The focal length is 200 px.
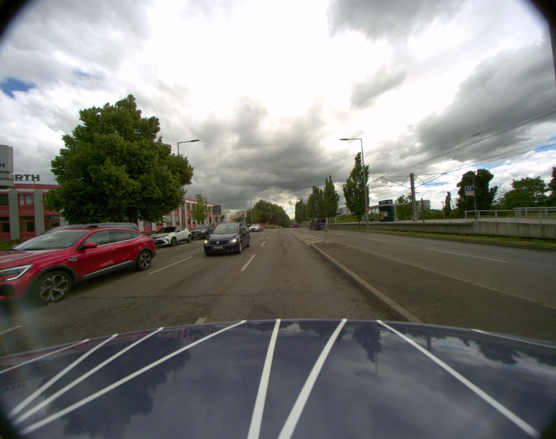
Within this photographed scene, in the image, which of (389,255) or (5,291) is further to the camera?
(389,255)

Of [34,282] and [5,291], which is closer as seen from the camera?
[5,291]

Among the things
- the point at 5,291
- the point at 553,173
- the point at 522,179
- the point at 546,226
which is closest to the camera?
the point at 5,291

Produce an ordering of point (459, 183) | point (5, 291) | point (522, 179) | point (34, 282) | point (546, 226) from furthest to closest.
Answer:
1. point (522, 179)
2. point (459, 183)
3. point (546, 226)
4. point (34, 282)
5. point (5, 291)

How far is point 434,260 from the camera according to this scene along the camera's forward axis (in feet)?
23.7

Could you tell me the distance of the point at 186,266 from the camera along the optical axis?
7.81m

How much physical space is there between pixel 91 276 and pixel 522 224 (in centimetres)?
2312

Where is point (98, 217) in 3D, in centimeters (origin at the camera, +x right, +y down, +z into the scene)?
(-1227, -29, 1331)

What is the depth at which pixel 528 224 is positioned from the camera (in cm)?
1326

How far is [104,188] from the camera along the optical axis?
38.8ft

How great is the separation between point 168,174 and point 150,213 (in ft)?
15.1

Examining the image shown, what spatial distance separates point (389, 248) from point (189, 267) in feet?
32.5

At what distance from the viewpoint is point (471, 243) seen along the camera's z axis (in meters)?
10.3

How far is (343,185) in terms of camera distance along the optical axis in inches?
1117

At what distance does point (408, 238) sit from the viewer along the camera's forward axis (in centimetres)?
1427

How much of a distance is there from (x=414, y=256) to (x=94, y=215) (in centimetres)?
1900

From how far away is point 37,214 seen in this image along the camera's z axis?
82.1ft

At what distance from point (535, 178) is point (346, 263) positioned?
81.8m

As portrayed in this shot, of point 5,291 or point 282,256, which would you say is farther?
point 282,256

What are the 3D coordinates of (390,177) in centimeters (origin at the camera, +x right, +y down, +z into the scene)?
(1468, -585, 2569)

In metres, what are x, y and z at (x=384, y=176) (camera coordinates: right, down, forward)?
(13.67, -5.89, 25.41)

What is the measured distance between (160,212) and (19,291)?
47.5 ft

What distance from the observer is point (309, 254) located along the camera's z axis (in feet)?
30.5
